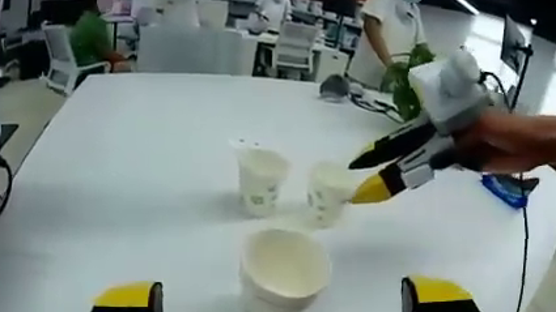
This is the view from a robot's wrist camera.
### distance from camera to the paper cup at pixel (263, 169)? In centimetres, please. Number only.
39.6

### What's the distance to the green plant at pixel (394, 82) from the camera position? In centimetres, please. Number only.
84.7

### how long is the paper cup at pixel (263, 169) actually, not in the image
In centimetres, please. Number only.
10.2

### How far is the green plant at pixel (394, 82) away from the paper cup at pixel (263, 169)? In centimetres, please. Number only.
66.2

